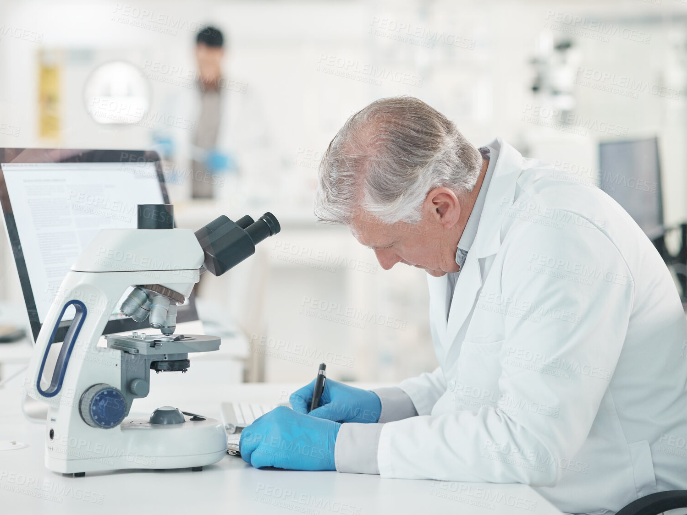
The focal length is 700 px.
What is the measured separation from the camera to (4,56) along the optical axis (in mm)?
5730

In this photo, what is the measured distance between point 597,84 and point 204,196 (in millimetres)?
2490

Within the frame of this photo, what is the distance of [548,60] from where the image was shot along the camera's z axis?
4.66 m

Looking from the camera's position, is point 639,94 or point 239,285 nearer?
point 239,285

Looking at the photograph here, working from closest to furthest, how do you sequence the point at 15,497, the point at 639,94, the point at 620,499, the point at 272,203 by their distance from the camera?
the point at 15,497, the point at 620,499, the point at 639,94, the point at 272,203

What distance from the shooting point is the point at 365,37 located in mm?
6002

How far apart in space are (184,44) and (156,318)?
550 cm

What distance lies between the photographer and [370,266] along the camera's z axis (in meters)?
4.17

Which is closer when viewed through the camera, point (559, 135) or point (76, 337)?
point (76, 337)

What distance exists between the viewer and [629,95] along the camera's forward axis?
13.1 ft

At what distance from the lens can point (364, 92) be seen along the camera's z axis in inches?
234

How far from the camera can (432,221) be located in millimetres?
1135

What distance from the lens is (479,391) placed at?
1110 mm

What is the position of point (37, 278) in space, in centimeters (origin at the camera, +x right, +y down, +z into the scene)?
(-52, 4, 118)

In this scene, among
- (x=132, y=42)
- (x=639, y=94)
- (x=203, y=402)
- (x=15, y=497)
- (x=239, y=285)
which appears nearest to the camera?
(x=15, y=497)

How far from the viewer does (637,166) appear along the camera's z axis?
8.15 ft

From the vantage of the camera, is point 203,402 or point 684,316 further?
point 203,402

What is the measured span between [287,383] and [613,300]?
77cm

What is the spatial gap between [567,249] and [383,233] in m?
0.29

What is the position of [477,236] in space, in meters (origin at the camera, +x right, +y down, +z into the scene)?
(0.22, -0.03, 1.14)

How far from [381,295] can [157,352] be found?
3.05m

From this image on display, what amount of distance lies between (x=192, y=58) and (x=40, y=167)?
5.03 meters

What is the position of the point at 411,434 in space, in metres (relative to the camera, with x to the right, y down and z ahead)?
(0.09, 0.24, 0.94)
